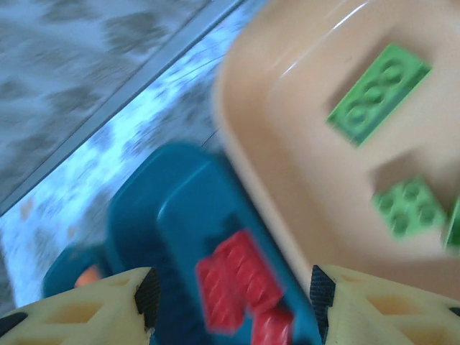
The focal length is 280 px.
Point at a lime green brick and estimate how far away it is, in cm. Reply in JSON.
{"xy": [393, 75], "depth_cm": 18.0}
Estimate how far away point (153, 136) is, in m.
0.329
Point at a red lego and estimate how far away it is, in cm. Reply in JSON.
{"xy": [261, 291], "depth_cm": 23.8}
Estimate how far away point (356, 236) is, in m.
0.210
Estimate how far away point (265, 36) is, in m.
0.187
